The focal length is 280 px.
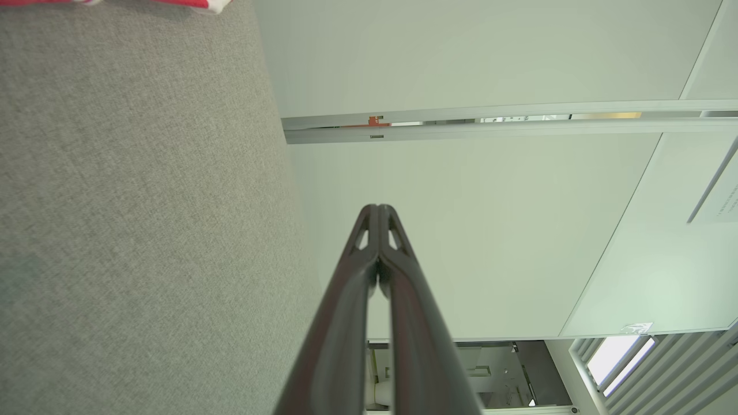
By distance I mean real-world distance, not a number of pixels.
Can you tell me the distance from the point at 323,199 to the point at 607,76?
756mm

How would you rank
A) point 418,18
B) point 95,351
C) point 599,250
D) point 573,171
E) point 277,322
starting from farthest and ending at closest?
1. point 599,250
2. point 573,171
3. point 418,18
4. point 277,322
5. point 95,351

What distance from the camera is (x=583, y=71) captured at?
607 millimetres

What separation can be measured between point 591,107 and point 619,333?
999 mm

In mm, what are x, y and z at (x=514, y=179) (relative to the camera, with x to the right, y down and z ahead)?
(398, -52, 767)

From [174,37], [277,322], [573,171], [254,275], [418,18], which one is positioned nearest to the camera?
[174,37]

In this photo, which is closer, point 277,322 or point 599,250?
point 277,322

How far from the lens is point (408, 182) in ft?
2.597

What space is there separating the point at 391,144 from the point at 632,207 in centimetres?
72.6

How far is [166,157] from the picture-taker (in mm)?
173

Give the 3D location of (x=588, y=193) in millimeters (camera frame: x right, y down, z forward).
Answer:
(616, -13, 773)

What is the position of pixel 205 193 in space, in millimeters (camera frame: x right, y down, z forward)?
(-120, -3, 207)

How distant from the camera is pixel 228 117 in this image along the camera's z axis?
23.8cm

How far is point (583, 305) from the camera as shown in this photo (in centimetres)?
102.1

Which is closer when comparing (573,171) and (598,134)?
(598,134)

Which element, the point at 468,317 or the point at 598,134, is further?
the point at 468,317

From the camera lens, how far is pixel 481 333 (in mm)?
1166

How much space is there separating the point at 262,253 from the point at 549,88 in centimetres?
69.6

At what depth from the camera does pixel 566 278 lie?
3.162 feet

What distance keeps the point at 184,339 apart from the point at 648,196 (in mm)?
1088

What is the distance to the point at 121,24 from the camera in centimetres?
14.3

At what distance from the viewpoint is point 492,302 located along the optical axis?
1.054m

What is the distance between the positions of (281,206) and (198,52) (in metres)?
0.184
